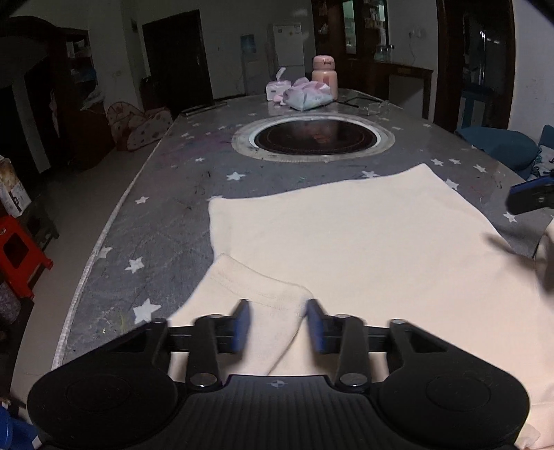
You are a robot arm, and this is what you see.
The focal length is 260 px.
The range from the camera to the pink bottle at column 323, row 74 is 64.0 centimeters.
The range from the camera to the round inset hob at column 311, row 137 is 45.2 centimeters.
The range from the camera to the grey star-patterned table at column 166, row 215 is 28.8 centimeters.
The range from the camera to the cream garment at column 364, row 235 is 21.8 centimeters.
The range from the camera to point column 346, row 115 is 55.3 centimeters.
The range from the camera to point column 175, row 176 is 37.2 centimeters.
